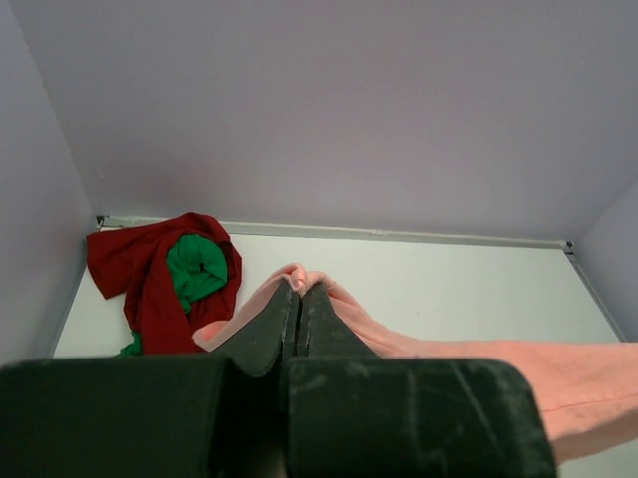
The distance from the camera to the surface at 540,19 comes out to 0.582 m.
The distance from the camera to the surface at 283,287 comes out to 0.132 m.
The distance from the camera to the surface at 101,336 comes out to 0.648 m.
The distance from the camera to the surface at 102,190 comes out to 0.786 m.
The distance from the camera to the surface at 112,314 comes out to 0.676 m.
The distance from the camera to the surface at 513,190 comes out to 0.867 m.
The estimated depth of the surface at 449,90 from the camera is 0.666 m.
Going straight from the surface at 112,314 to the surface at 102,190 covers 0.268 m.
